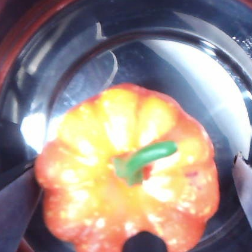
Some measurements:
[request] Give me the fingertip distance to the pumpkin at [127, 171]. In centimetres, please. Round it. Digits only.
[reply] 5
